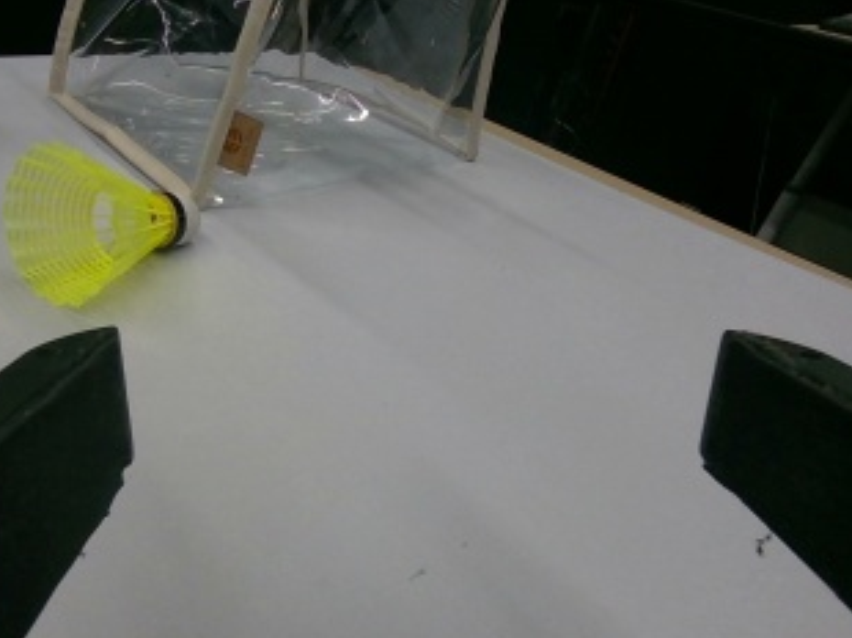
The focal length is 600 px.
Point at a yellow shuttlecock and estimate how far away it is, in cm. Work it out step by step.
Pixel: (89, 221)
Edge pixels: (55, 303), (115, 173)
Size in the image = √((115 − 55)² + (303 − 173)²) = 143 px
Physical size ≈ 6.1 cm
Distance = focal length × physical size ÷ size in the image = 600 × 6.1 ÷ 143 = 25.6 cm
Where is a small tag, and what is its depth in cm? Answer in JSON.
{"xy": [243, 141], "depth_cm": 32.7}
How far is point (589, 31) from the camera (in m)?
1.81
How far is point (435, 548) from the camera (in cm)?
18.3
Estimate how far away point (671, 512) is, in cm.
21.0
